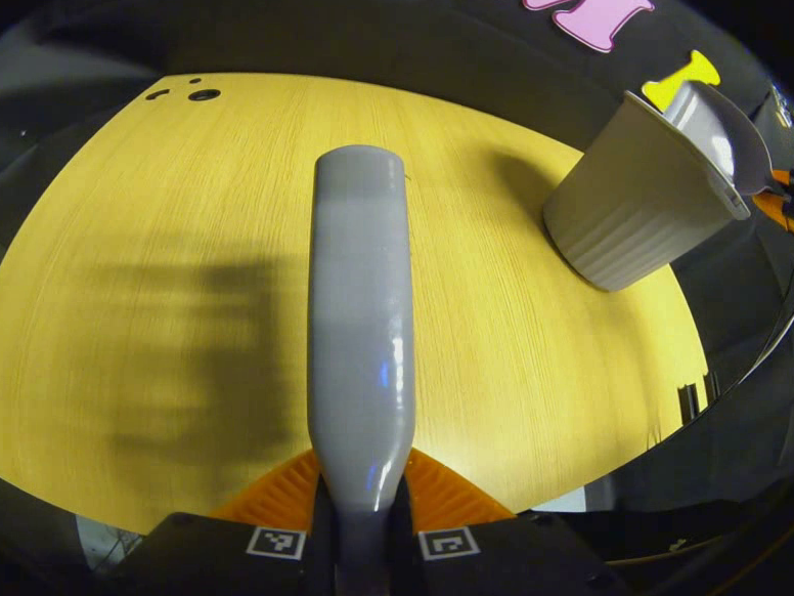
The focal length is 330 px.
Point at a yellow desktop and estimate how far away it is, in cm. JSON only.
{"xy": [137, 264], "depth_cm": 24.2}
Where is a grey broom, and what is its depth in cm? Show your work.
Pixel: (360, 315)
Opposite edges: (309, 403), (414, 403)
Size in pixels = 414 - 309 = 105 px
Actual size ≈ 3.5 cm
Distance = focal length · actual size / size in pixels = 330 · 3.5 / 105 = 11.0 cm
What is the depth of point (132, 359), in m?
0.204
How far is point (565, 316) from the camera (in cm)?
33.7
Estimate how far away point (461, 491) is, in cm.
9.4
